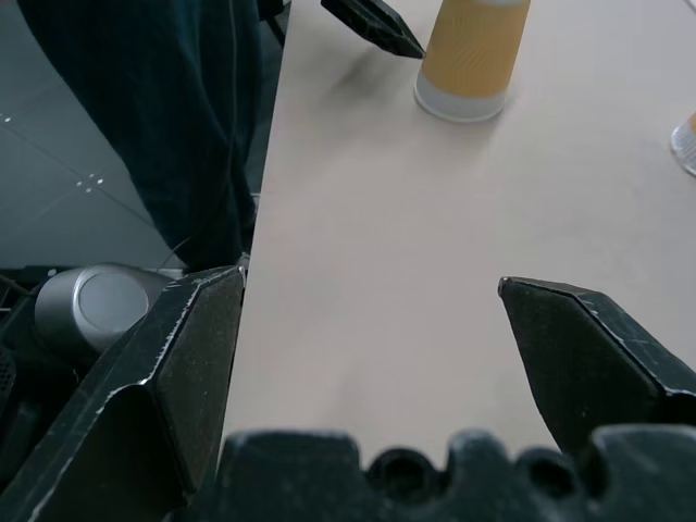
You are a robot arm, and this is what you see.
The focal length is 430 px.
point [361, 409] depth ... 20.1 centimeters
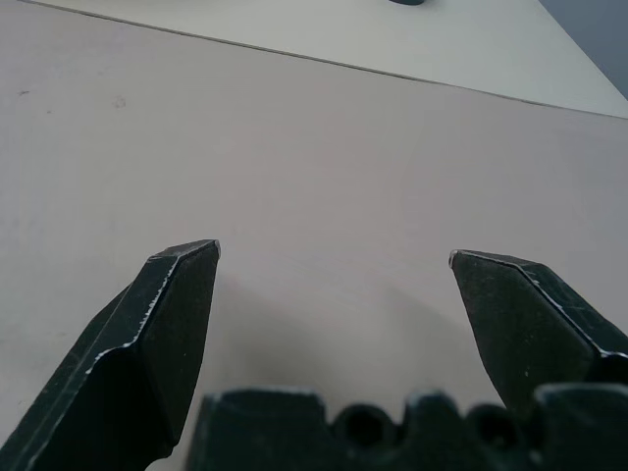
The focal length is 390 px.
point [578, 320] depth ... 6.1 centimeters
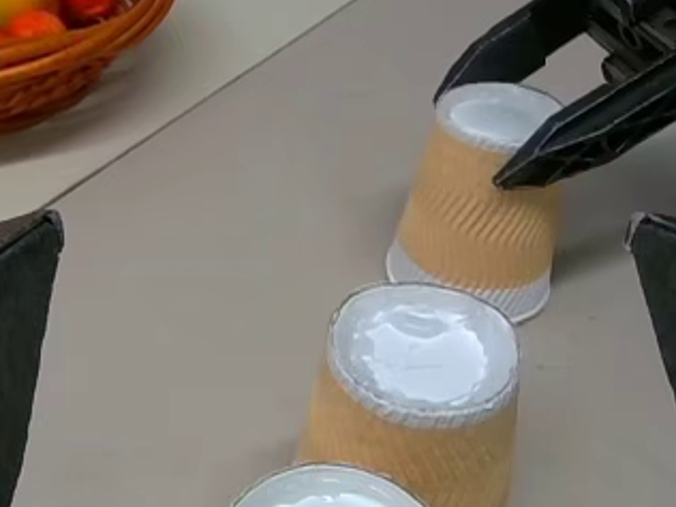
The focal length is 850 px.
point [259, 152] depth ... 44.1 centimeters
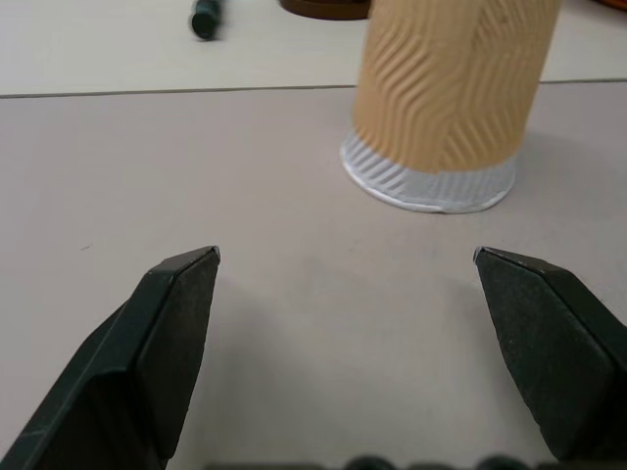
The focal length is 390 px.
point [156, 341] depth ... 6.3 centimeters
